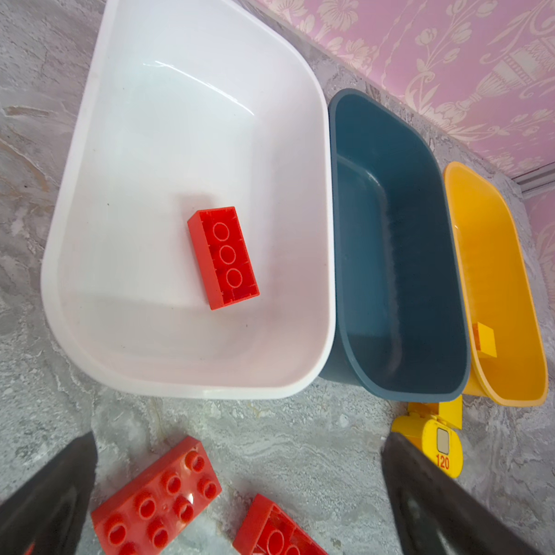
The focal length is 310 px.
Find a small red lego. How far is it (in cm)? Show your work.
Location: (216, 234)
Endpoints: (208, 210), (235, 302)
Size in the image = √((235 − 208)² + (302 − 210)²) = 96 px
Real size ≈ 6.3 cm
Distance from the camera = focal length × real size ÷ size in the image = 310 × 6.3 ÷ 96 = 20.3 cm
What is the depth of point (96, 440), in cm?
17.7
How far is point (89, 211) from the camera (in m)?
0.197
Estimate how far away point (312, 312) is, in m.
0.210
